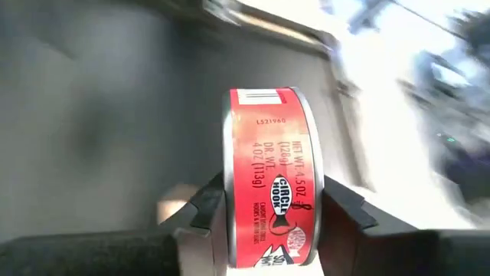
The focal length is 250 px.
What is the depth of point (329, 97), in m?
0.607
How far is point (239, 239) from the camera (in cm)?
8.0
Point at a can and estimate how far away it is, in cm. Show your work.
Position in the image: (272, 173)
Edges: (223, 178), (322, 176)
Size in the image = sqrt((322 - 223)^2 + (178 - 176)^2) = 99 px
True size: about 3.3 cm
Depth = focal length * true size / size in the image = 250 * 3.3 / 99 = 8.3 cm
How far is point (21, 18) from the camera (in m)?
0.347
